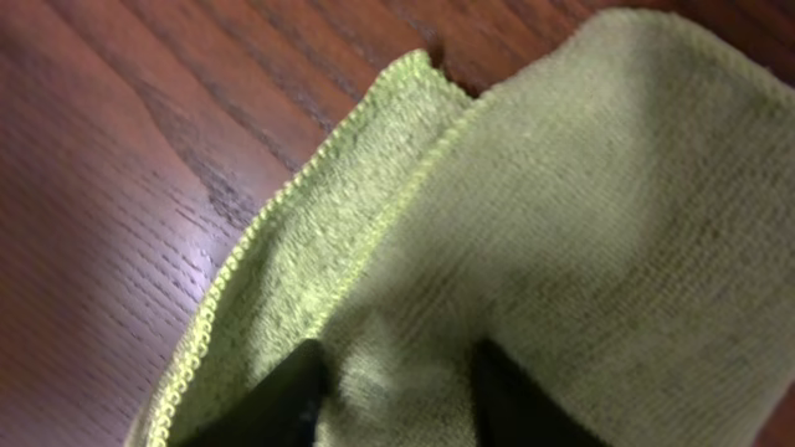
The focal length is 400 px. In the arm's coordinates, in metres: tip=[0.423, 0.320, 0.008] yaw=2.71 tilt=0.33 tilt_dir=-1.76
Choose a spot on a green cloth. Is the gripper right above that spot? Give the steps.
Green cloth: at (553, 216)
Going straight down, the gripper lands at: (393, 369)
Gap right in the image ≈ 0.035 m
Gap up in the image ≈ 0.037 m
Image right, in the arm's axes = (cos(yaw), sin(yaw)) = (cos(2.71), sin(2.71)) = (-0.908, 0.418)
Image up, in the arm's axes = (-sin(yaw), cos(yaw)) = (-0.418, -0.908)
Move = gap right × image right + gap up × image up = 0.035 × (-0.908, 0.418) + 0.037 × (-0.418, -0.908) = (-0.047, -0.019) m
Goal = tip + move = (0.423, 0.320) + (-0.047, -0.019) = (0.376, 0.301) m
Distance to move = √((-0.047)² + (-0.019)²) = 0.051 m
Lined up (within 0.02 m)? 0.051 ≥ 0.02, so no
